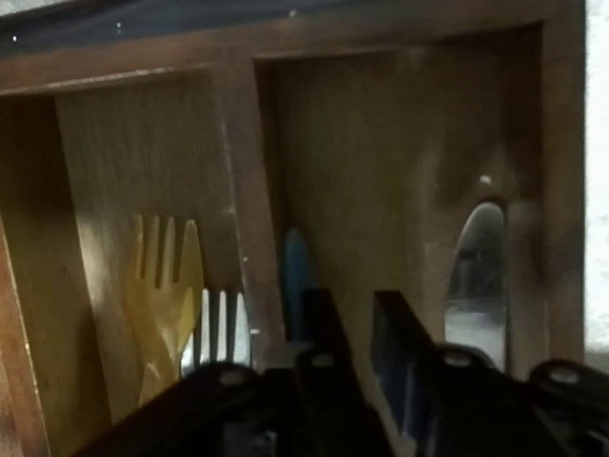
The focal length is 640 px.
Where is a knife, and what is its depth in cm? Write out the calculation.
Pixel: (474, 296)
Edges: (449, 286), (506, 286)
Size in the image = 506 − 449 = 57 px
True size ≈ 1.5 cm
Depth = focal length × true size / size in the image = 640 × 1.5 / 57 = 16.8 cm
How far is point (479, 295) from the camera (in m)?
0.174
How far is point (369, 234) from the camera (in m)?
0.183
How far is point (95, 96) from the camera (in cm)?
19.2
